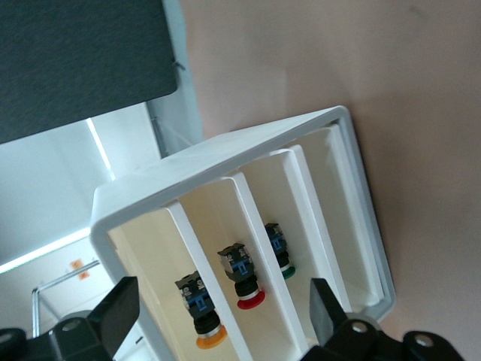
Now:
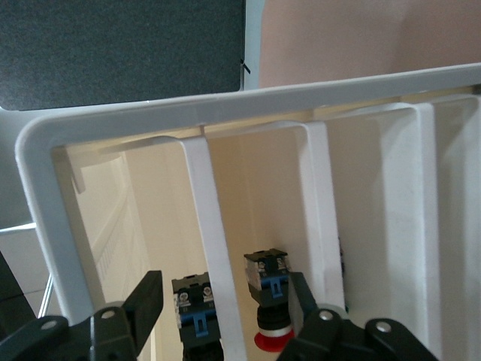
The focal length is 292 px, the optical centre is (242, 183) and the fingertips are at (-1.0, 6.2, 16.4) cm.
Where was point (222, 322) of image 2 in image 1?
[214, 298]
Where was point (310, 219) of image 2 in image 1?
[250, 225]
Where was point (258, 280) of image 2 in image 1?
[230, 266]
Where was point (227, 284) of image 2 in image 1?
[211, 275]
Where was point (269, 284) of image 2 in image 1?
[237, 267]
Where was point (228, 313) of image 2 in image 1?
[215, 292]
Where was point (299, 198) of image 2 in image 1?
[241, 213]
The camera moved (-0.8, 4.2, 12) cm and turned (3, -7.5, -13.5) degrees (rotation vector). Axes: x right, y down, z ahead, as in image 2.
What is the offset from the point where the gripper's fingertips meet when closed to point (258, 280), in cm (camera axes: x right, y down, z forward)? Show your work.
In image 1: (230, 266)
Lens distortion: small, but the point shifts too little to triangulate reliably
Estimated depth: about 23.5 cm
Right of the camera = (x - centre x) * depth / focal length = (258 - 242) * 23.5 / 292 = 1.3 cm
Down from the camera = (y - centre y) * depth / focal length = (280 - 183) * 23.5 / 292 = 7.8 cm
From the fingertips = (right, down, depth) - fingertips = (1.3, 7.8, 23.5) - (-1.0, 6.2, 16.4) = (2.3, 1.6, 7.1) cm
Between the fingers? no
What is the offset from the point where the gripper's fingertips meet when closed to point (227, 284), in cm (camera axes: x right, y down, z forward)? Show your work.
In image 1: (211, 275)
Lens distortion: small
With the camera's turn undone = (211, 275) rotated by (-3, 7.5, 13.5) degrees = (226, 286)
Disparity in y = 286 - 284 = 2 px, too small to triangulate
Estimated depth: about 15.1 cm
Right of the camera = (x - centre x) * depth / focal length = (227 - 242) * 15.1 / 292 = -0.8 cm
Down from the camera = (y - centre y) * depth / focal length = (284 - 183) * 15.1 / 292 = 5.2 cm
From the fingertips = (right, down, depth) - fingertips = (-0.8, 5.2, 15.1) - (-1.0, 6.2, 16.4) = (0.2, -1.0, -1.3) cm
Between the fingers? maybe
